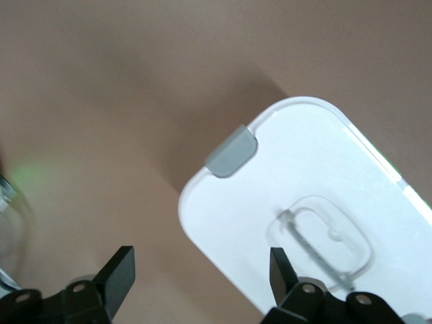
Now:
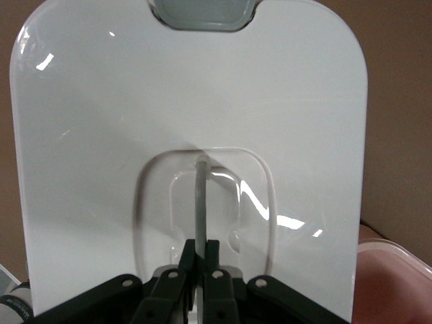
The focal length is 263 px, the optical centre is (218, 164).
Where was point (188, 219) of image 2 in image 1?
out of view
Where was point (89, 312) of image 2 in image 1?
on the gripper
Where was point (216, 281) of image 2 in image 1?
on the gripper
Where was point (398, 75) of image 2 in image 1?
out of view
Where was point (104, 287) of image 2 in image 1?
on the gripper
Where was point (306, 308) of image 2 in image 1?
on the gripper
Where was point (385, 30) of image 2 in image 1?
out of view
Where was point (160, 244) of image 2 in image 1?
out of view
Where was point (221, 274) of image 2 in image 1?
on the gripper
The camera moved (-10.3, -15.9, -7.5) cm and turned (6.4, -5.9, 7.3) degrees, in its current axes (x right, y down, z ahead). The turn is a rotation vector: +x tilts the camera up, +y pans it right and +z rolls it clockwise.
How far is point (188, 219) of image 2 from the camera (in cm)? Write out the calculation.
Match in image 1: out of view, so can't triangulate
Estimated depth ≈ 17.9 cm
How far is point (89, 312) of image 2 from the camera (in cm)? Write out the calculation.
Match in image 1: it moves with the camera, so can't triangulate
Estimated depth ≈ 9.3 cm
